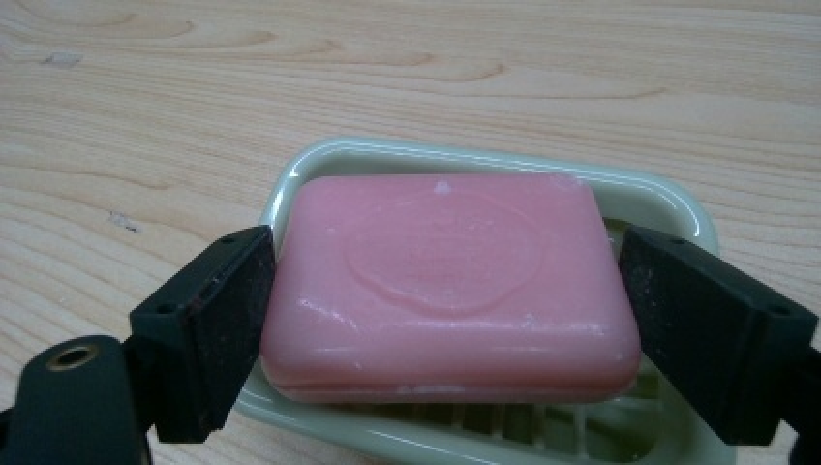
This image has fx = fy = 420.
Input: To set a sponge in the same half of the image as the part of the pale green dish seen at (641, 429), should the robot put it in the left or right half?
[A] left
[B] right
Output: [B]
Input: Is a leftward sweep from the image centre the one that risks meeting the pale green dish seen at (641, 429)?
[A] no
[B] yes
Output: [A]
